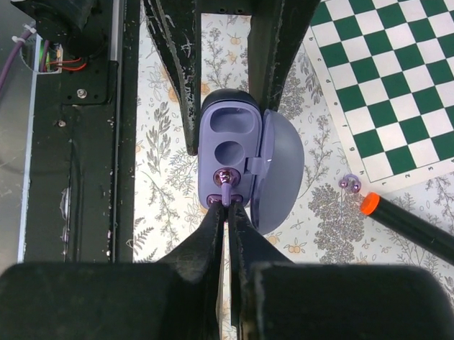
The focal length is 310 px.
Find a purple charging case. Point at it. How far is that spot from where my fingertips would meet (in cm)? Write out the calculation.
Where the fingertips would meet: pixel (227, 209), depth ~ 14.9 cm
Purple charging case: pixel (247, 142), depth ~ 13.7 cm
Ahead = object depth - fingertip depth = 13.7 - 14.9 = -1.2 cm
Right of the fingertips ~ 0.9 cm
Down from the fingertips ~ -3.1 cm
Total distance = sqrt(ahead**2 + right**2 + down**2) = sqrt((-1.2)**2 + 0.9**2 + (-3.1)**2) = 3.4 cm
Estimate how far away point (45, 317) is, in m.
0.030
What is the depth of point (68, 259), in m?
0.433
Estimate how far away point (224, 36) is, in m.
0.488
